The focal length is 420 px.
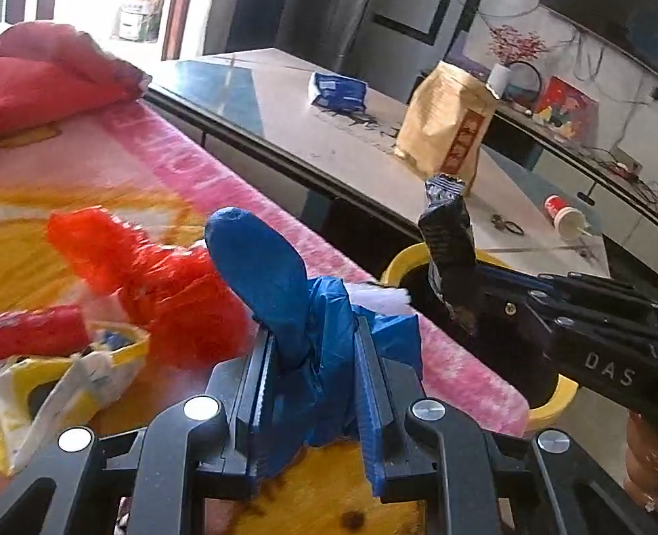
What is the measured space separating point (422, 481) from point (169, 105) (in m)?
0.99

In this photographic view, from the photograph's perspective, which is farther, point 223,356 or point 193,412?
point 223,356

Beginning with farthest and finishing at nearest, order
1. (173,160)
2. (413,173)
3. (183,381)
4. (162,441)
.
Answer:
(413,173), (173,160), (183,381), (162,441)

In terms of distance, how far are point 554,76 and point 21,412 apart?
2423mm

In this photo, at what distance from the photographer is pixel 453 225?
7.17 inches

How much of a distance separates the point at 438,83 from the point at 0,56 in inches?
31.89

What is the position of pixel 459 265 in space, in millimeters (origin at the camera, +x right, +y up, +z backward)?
(63, 0, -194)

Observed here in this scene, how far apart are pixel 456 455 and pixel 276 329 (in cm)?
6.1

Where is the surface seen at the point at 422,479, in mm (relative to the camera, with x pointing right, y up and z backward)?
(18, -40, -70)

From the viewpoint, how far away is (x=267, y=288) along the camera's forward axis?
0.393 feet

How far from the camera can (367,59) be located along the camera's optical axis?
2317 millimetres

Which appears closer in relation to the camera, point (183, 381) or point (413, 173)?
point (183, 381)

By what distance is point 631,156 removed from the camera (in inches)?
70.25

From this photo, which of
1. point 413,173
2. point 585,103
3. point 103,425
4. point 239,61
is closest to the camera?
point 103,425

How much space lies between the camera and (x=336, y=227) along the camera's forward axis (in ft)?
2.66

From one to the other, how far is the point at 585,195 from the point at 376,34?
4.977 feet

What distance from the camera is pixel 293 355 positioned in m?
0.12

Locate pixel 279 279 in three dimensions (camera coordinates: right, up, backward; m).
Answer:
(-0.015, -0.004, -0.123)

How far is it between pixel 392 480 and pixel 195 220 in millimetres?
317

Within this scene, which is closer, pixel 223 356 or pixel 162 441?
pixel 162 441

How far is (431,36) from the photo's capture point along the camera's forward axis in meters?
2.10

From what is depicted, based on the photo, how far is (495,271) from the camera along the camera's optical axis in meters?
0.19

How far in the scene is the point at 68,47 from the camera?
1.276 feet
